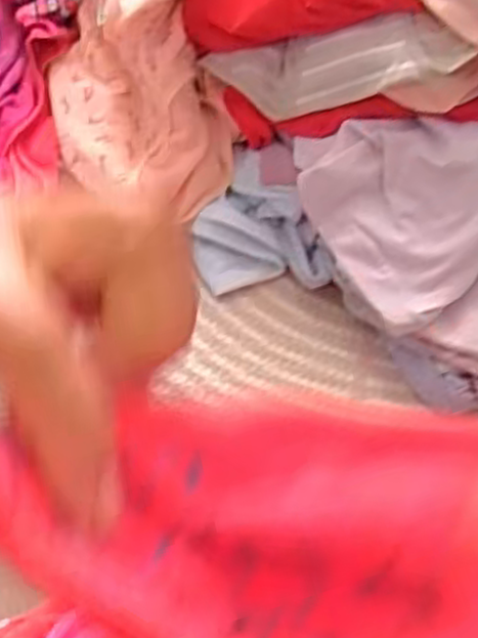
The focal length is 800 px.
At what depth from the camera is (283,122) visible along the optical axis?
1.979ft

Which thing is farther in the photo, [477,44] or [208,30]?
[208,30]

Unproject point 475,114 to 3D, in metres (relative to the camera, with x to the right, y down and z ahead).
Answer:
(0.165, -0.143, 0.563)

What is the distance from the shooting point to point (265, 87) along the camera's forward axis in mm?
597

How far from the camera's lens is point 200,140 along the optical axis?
621mm

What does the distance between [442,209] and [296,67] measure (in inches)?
5.89

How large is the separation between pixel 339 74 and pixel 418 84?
57 millimetres

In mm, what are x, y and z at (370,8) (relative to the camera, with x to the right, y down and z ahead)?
(90, -213, 554)

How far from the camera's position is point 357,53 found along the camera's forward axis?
559 millimetres

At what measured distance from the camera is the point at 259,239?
2.041 feet

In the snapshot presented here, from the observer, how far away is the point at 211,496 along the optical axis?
19.4 centimetres

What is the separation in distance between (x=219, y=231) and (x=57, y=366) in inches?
17.90

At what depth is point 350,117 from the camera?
0.580 m

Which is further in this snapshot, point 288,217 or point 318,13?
point 288,217

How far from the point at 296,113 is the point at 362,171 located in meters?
0.068

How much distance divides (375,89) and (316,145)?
0.060 metres

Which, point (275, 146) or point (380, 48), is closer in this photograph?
point (380, 48)

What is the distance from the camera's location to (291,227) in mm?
626

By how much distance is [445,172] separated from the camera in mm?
552

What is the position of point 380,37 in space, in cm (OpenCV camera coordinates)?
(9.7, -19.4, 55.7)
